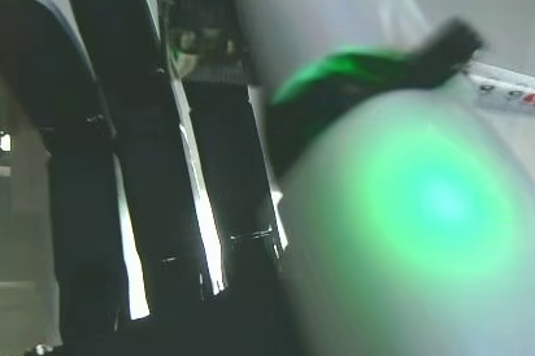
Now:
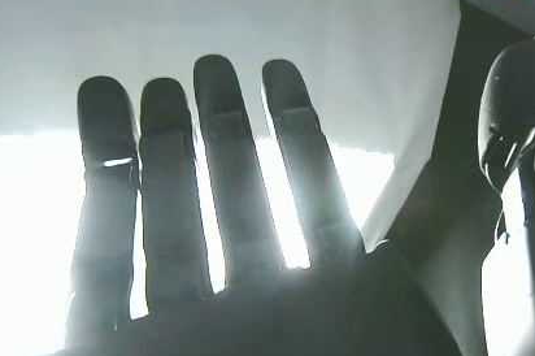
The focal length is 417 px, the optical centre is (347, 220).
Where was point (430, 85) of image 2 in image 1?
out of view
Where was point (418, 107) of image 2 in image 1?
out of view
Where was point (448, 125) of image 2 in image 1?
out of view
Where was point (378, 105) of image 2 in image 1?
out of view
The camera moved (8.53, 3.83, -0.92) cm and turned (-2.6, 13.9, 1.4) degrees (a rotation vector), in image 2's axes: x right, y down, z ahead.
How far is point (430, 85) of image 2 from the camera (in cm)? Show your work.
Same point in image 1: out of view, so can't triangulate
Depth ~ 53.3 cm
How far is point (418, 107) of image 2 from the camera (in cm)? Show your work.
Same point in image 1: out of view, so can't triangulate
Depth ~ 53.9 cm
